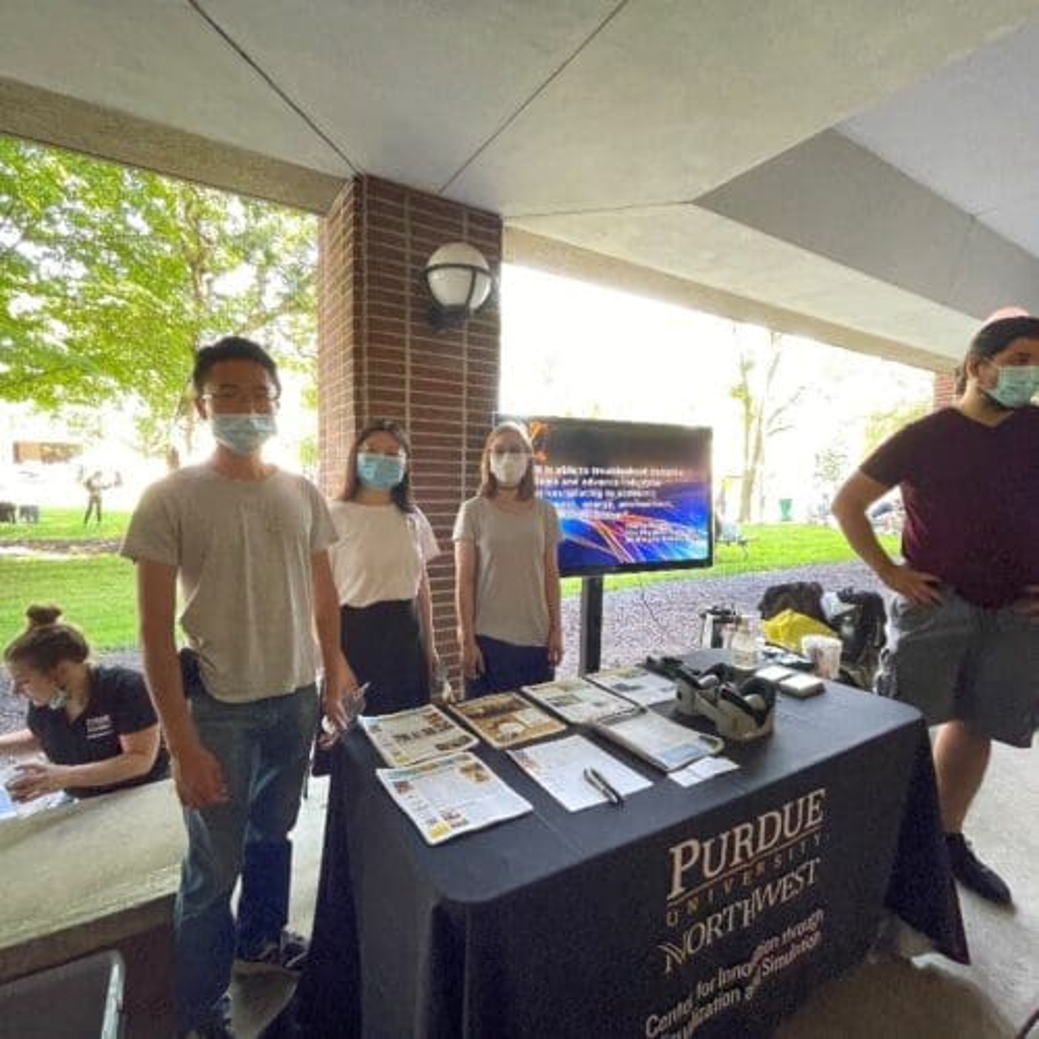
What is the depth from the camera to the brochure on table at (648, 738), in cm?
120.0
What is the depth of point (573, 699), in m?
1.42
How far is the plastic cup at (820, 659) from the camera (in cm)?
270.7
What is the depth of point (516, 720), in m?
1.30
